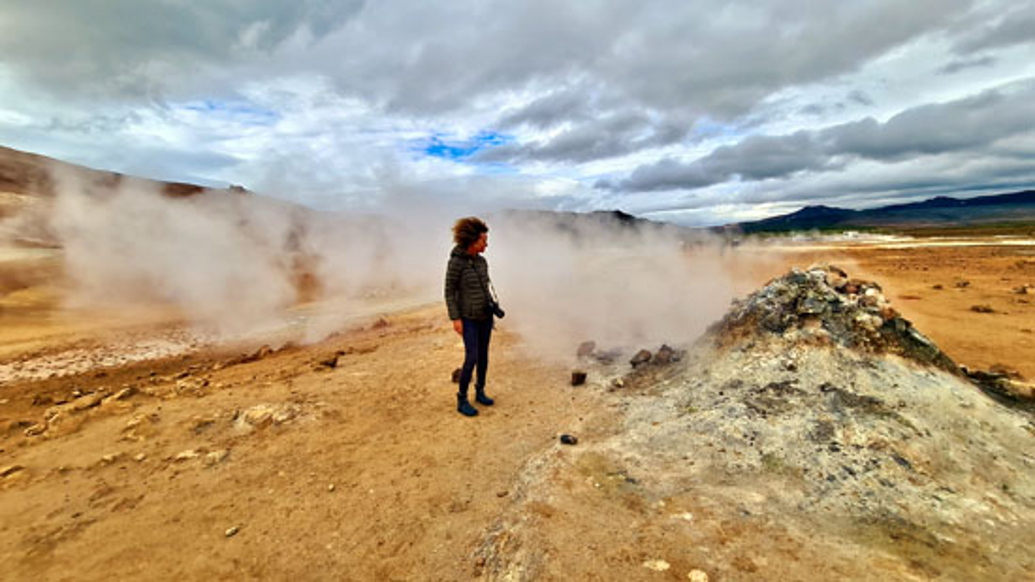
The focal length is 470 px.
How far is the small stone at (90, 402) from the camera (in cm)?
519.9
